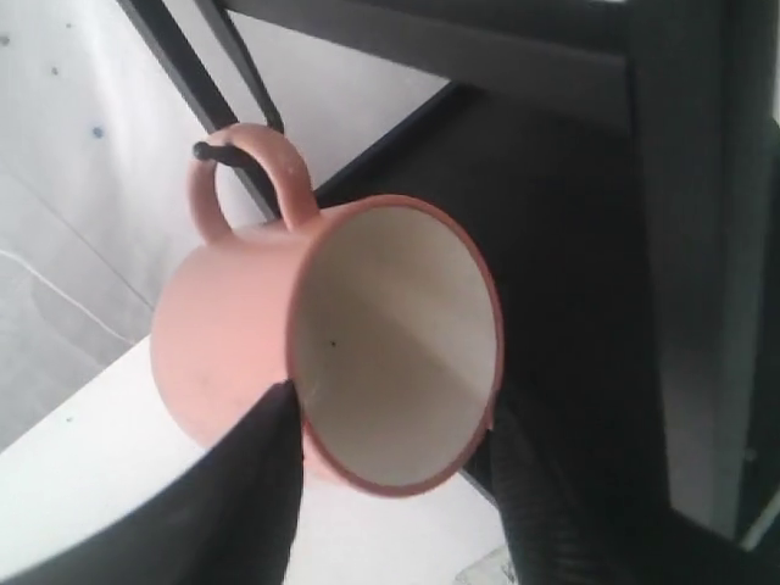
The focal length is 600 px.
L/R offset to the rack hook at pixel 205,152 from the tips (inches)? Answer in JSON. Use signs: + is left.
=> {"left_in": 2.1}
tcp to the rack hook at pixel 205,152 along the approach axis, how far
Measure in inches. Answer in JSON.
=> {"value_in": 2.6}
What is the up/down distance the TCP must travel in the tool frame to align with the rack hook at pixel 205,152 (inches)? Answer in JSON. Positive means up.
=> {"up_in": 1.7}
